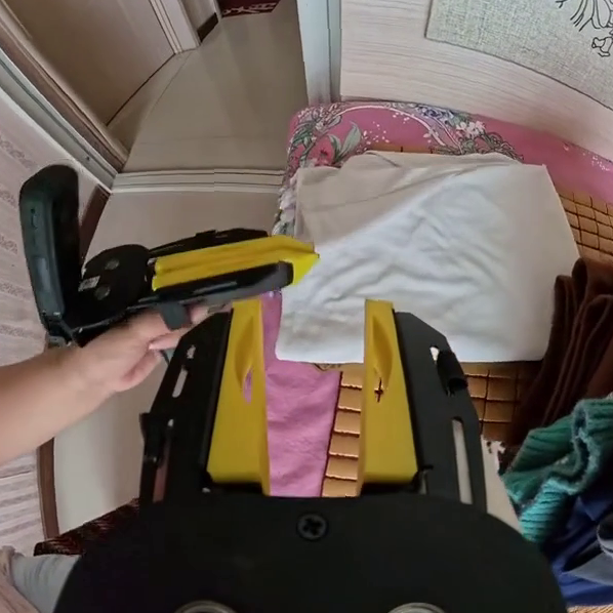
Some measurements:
Question: Which one is closer up, the surface at 204,481 or the surface at 118,284?
Answer: The surface at 204,481

Question: Give me the depth of the surface at 214,418.
Answer: 7.1 cm

Question: Quick sanity check: the surface at 527,488 more than 40 cm out from the camera?
Answer: Nope

Question: At what distance from the camera does the surface at 105,289 appear?
Answer: 15.5 cm

Question: Taking depth into account, what's the distance between the surface at 423,401 and the surface at 527,488?
Answer: 20.7 cm

